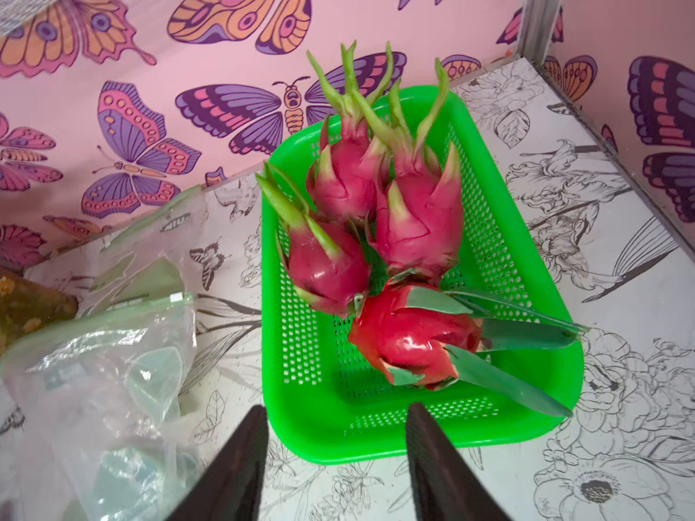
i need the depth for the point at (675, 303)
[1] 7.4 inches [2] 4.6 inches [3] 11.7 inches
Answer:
[3]
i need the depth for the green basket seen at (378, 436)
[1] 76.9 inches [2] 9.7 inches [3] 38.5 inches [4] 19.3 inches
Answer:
[2]
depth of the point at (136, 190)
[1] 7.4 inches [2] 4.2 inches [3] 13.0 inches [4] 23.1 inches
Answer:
[4]
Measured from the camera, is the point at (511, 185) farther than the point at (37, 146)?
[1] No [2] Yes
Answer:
[1]
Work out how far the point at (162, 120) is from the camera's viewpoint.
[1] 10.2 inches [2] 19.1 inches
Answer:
[2]
